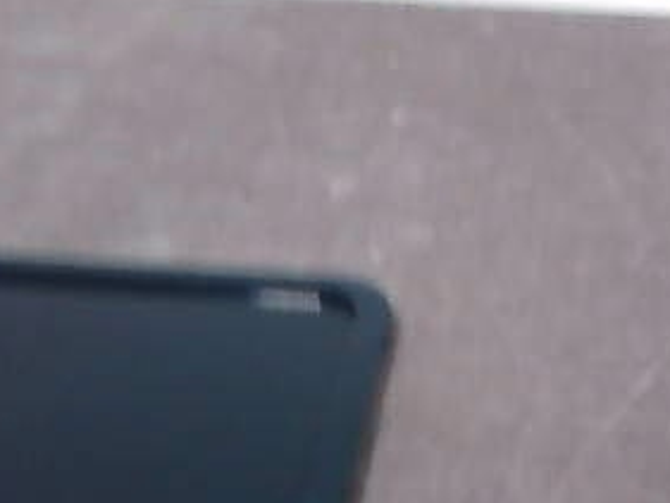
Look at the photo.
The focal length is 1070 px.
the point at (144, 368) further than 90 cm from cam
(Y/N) N
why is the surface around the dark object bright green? it isn't bright green, it's a greyish, slightly pinkish colour.
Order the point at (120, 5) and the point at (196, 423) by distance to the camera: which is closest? the point at (196, 423)
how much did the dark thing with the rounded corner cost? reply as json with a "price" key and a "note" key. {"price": null, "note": "can't tell the price from the photo"}
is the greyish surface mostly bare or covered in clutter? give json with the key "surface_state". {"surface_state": "mostly bare"}
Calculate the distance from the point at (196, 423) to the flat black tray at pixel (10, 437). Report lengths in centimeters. 5.4 cm
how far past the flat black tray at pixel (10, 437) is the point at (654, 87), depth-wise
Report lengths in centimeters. 25.1 cm
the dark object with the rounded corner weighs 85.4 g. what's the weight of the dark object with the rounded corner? 85.4 g
